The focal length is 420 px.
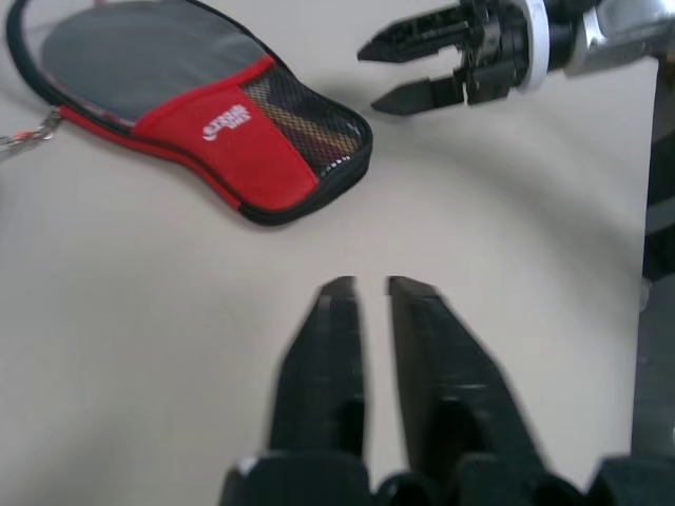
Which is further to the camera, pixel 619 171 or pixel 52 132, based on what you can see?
pixel 619 171

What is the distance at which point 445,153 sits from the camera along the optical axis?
1.075 ft

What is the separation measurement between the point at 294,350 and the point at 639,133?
48.3cm

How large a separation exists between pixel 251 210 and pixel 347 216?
63 mm

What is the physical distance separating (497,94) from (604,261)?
0.472 ft

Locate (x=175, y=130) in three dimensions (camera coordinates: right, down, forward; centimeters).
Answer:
(-10.0, -7.7, 25.5)

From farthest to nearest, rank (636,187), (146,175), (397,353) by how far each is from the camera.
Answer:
(636,187), (146,175), (397,353)

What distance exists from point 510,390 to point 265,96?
10.68 inches

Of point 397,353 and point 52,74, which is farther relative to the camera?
point 52,74

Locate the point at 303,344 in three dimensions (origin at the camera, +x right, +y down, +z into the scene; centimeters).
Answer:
(-0.6, 1.6, 7.2)

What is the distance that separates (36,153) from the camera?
24.4cm

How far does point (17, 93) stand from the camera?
0.871 ft

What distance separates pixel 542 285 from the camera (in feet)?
0.90

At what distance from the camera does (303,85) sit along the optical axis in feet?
1.00

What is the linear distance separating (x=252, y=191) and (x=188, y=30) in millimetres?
162

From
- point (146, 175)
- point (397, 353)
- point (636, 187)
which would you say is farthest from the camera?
point (636, 187)

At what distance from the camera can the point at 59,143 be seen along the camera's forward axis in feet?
0.82

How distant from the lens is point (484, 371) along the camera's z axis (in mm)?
67

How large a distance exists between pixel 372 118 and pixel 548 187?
0.15 m

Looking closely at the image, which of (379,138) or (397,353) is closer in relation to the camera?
(397,353)

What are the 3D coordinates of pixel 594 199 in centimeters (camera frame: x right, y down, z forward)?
(20.9, -4.5, 33.6)

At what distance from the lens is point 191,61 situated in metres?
0.29

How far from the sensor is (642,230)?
1.077 feet
